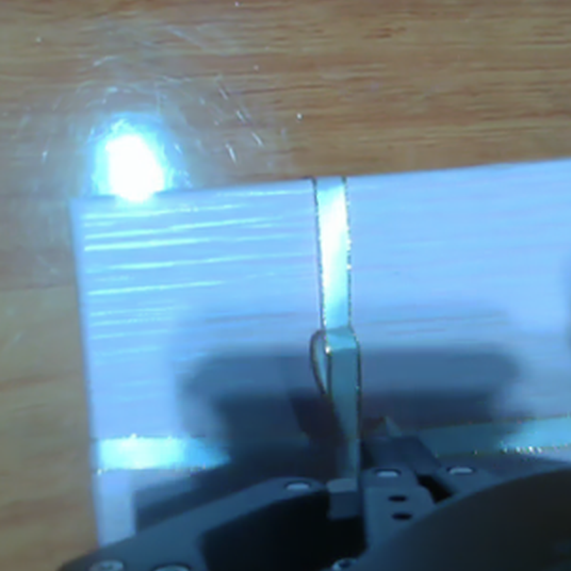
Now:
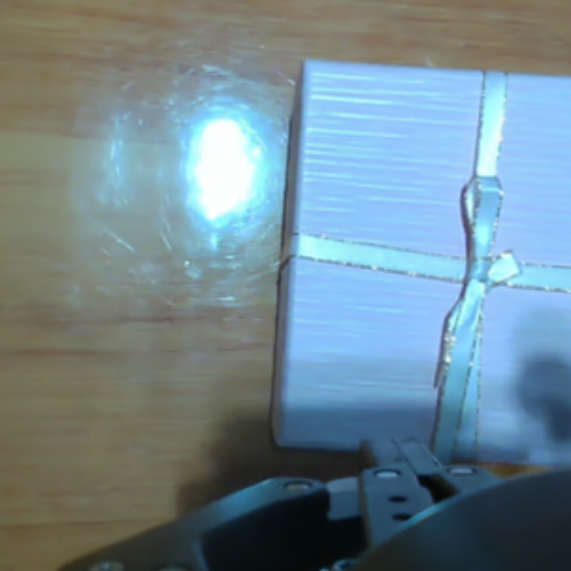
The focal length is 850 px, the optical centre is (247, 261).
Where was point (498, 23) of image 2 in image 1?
[341, 82]
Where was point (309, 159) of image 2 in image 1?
[97, 334]
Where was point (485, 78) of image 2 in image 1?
[316, 188]
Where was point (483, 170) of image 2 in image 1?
[333, 313]
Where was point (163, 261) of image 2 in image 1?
out of view
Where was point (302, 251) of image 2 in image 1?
[105, 463]
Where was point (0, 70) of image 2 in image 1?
out of view
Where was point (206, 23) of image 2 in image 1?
out of view
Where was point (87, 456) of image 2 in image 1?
out of view
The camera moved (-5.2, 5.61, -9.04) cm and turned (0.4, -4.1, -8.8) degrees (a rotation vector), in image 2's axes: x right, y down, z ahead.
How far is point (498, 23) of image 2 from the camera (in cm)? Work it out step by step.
Same point in image 1: (341, 82)
Lens distortion: small
With the camera's turn undone = (341, 82) rotated by (-0.4, 4.1, 8.8) degrees = (429, 107)
Shift in y = 107 − 23 = 84 px
Pixels from centre = 107 − 261 = -154 px
Depth = (focal length × move down − pixels from centre × move ahead) ÷ shift = (850 × 5.61 − (-154) × (-9.04)) ÷ 84 = (4768.5 − 1392.16) ÷ 84 = 3376.34 ÷ 84 = 40.2 cm
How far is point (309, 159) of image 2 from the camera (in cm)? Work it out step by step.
Same point in image 1: (97, 334)
Lens distortion: small
With the camera's turn undone = (97, 334) rotated by (-0.4, 4.1, 8.8) degrees = (149, 320)
Shift in y = 320 − 159 = 161 px
Pixels from centre = 320 − 261 = 59 px
Depth = (focal length × move down − pixels from centre × move ahead) ÷ shift = (850 × 5.61 − 59 × (-9.04)) ÷ 161 = (4768.5 − (-533.36)) ÷ 161 = 5301.86 ÷ 161 = 32.9 cm
